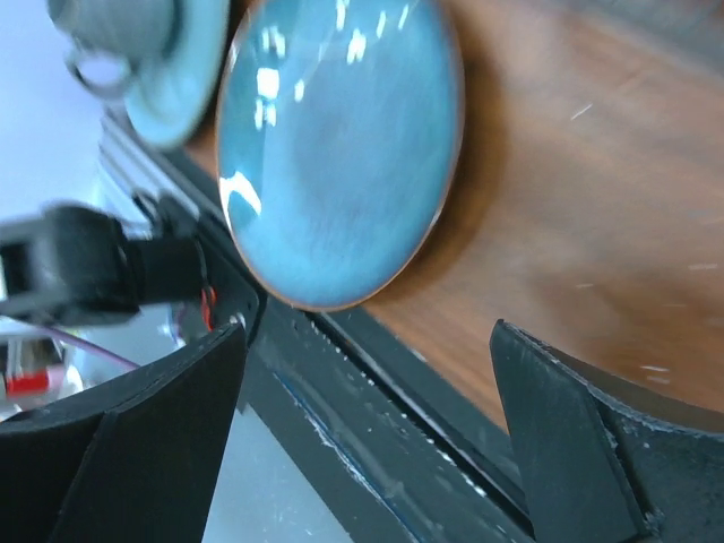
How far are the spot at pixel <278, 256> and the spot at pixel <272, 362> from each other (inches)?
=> 3.8 in
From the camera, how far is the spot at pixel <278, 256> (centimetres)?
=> 31.7 cm
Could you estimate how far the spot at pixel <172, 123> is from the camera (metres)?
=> 0.422 m
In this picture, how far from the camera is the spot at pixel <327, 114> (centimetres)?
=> 29.1 cm
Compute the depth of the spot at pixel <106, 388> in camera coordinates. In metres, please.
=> 0.091 m
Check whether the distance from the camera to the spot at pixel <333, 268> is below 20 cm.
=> nope
